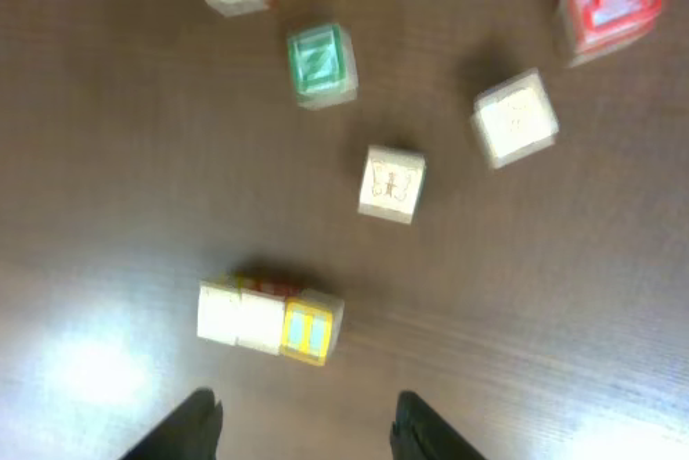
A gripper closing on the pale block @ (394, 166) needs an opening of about 1.2 inches.
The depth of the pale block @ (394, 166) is 9.7 inches.
